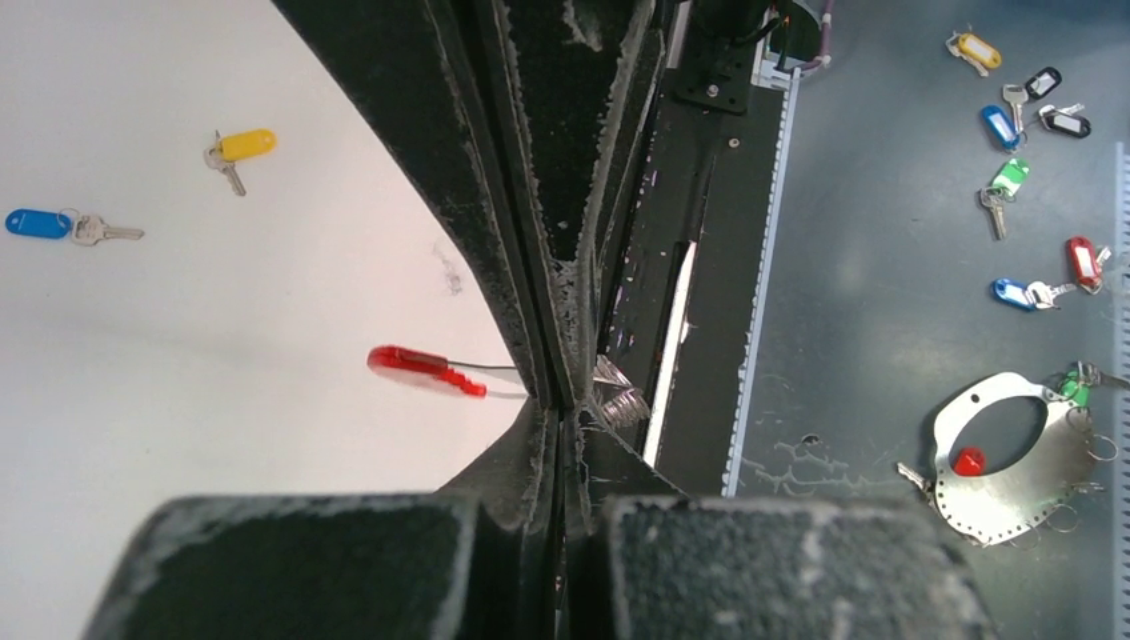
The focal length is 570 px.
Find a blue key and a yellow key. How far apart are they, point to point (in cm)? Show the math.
Blue key: at (33, 223), depth ≈ 46.2 cm
Yellow key: at (245, 146), depth ≈ 49.1 cm
Gap in the image plane ≈ 17.2 cm
Depth gap = 49.1 - 46.2 = 2.9 cm
Total distance = sqrt(gap in the image plane^2 + depth gap^2) = sqrt(17.2^2 + 2.9^2) = 17.4 cm
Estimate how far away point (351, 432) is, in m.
0.453
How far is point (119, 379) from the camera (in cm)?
44.5
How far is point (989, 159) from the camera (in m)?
0.555
